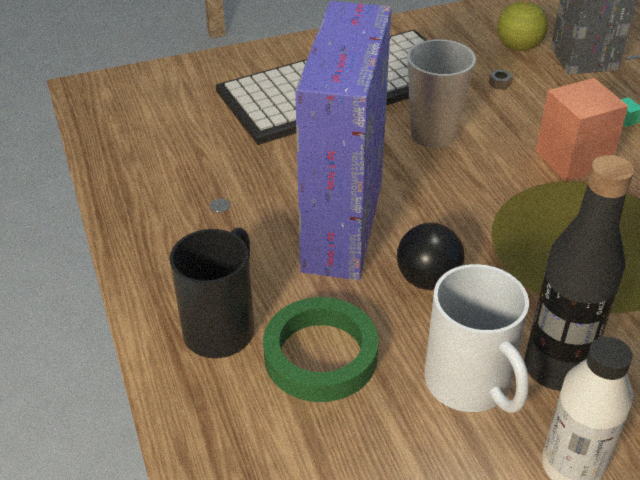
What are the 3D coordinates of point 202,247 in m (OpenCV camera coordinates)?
(-0.108, 0.007, 0.808)

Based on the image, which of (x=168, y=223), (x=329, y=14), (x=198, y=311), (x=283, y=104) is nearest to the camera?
(x=198, y=311)

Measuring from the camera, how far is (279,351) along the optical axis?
792 millimetres

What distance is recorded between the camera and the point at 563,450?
690mm

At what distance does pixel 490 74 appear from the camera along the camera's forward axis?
1.143 m

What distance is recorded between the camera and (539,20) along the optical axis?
3.835 feet

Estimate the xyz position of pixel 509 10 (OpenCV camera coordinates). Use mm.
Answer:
(254, -308, 1179)

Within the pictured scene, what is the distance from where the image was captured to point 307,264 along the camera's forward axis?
0.888 m

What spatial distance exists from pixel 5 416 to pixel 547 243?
116.9 cm

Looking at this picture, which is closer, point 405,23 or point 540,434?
point 540,434

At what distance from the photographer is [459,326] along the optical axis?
70.5 cm

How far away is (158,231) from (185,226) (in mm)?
29

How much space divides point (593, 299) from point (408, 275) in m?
0.198

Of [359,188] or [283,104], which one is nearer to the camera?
[359,188]

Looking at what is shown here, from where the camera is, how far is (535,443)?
747 millimetres

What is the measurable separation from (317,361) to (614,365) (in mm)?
285

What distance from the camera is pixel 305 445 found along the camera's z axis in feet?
2.451

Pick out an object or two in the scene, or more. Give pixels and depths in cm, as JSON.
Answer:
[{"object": "box", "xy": [579, 127], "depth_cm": 95.1}, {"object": "nut", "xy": [500, 79], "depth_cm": 113.5}]
